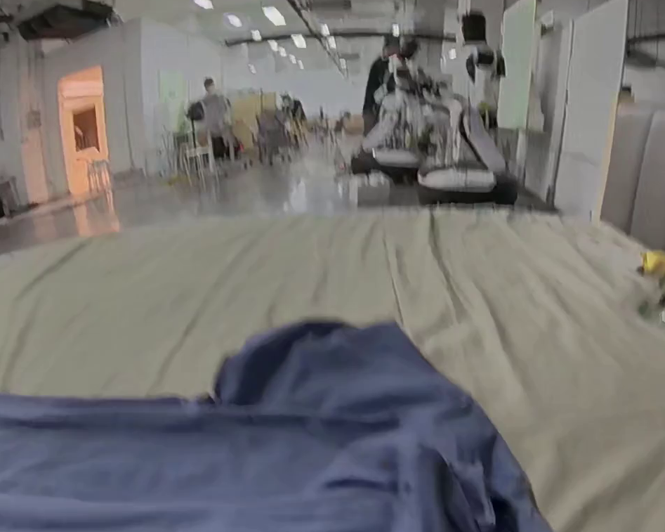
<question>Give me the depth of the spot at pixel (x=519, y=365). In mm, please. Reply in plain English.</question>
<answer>Its depth is about 352 millimeters.</answer>
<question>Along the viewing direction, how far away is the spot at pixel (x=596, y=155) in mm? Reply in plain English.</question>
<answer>Looks like 2276 millimeters.</answer>
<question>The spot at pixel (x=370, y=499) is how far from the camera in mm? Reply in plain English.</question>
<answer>It's 216 millimeters away.</answer>
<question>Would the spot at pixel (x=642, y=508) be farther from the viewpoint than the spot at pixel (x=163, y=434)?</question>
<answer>No.</answer>
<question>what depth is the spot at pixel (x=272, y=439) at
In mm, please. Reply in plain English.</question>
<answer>Roughly 279 millimeters from the viewpoint.</answer>
